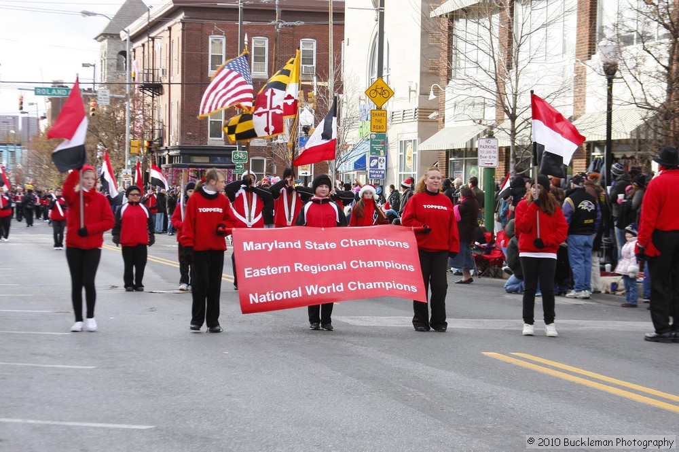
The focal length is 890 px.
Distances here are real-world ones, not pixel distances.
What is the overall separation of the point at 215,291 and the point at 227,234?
2.32 feet

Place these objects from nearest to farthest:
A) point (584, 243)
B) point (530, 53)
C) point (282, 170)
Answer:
point (584, 243), point (530, 53), point (282, 170)

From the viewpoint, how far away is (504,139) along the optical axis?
29688 mm

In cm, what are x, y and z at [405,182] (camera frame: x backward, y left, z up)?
(-2375, -177, 116)

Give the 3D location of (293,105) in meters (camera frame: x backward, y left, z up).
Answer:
(-19.30, 1.00, 2.63)

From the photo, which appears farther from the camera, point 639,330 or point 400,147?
point 400,147

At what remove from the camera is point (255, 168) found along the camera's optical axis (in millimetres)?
59312

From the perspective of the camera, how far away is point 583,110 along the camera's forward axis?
86.2ft

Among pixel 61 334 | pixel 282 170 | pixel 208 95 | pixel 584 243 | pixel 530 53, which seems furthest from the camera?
pixel 282 170

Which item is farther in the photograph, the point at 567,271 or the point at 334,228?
the point at 567,271

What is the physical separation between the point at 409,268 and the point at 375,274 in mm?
438

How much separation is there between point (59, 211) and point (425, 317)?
1855cm

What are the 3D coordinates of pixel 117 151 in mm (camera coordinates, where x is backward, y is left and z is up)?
(-63688, 15910, 5311)

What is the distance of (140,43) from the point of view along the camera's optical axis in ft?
228

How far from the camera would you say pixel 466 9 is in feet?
97.0

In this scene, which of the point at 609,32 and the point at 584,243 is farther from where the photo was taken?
the point at 609,32

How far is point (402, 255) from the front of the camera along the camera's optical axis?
1127cm

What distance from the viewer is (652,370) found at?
8750 mm

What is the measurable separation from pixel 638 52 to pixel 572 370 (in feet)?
40.8

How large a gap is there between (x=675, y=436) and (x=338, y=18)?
58610 millimetres

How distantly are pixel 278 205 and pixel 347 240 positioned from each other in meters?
3.67

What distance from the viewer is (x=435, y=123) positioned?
38.4 meters

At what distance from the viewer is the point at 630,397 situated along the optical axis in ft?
24.2
